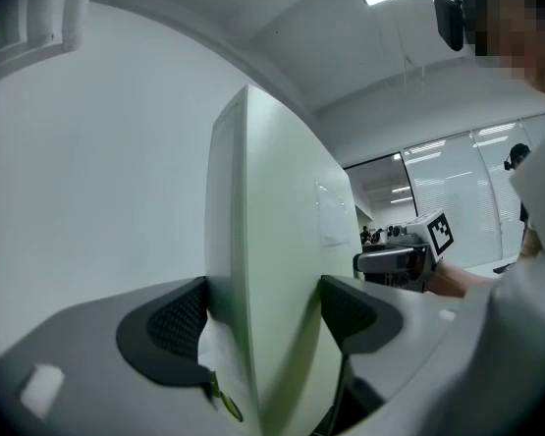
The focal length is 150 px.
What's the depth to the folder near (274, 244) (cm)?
7.3 cm.
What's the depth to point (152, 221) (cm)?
36.9 cm.
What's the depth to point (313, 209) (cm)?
9.9 cm.
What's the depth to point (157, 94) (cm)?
37.3 cm.
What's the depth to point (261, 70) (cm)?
127.1 cm.
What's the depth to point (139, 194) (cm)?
34.6 cm.
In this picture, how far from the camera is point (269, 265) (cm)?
6.9 cm.
